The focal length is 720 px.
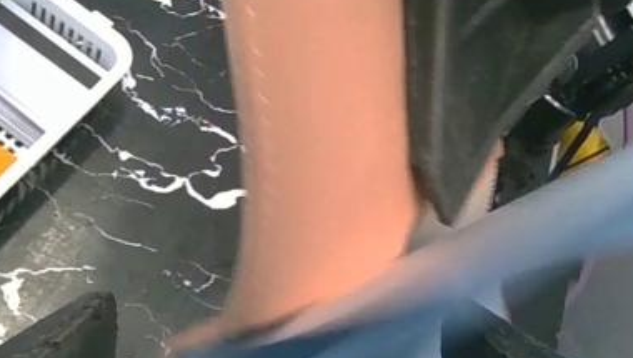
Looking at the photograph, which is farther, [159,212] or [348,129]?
[159,212]

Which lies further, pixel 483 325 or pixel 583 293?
pixel 583 293

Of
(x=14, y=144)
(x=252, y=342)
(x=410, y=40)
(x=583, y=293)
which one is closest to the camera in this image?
(x=252, y=342)

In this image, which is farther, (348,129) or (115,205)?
(115,205)

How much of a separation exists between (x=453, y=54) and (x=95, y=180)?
0.349 meters

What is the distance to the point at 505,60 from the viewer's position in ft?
0.528

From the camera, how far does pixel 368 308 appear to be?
0.373 feet

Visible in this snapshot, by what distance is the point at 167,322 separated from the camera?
0.420 m

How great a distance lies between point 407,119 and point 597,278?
0.476m

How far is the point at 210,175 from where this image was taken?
18.79 inches

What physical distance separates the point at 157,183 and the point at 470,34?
34.3cm

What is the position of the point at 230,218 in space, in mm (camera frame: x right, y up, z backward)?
(-56, -27, -468)

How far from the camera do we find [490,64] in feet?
0.508

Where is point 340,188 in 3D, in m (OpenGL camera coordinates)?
(0.004, -0.002, -0.114)

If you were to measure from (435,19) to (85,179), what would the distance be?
351 millimetres

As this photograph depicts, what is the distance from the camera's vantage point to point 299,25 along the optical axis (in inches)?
3.97

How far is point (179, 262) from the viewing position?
44.1 cm

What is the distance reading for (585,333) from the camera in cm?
52.8

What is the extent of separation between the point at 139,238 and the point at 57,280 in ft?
0.181

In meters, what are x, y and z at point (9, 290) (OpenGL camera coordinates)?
(-0.174, -0.063, -0.395)

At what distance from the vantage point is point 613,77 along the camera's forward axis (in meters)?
0.483

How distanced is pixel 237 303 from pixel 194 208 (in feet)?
1.183

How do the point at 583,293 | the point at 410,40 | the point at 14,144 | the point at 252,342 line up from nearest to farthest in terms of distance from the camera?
the point at 252,342 → the point at 410,40 → the point at 14,144 → the point at 583,293
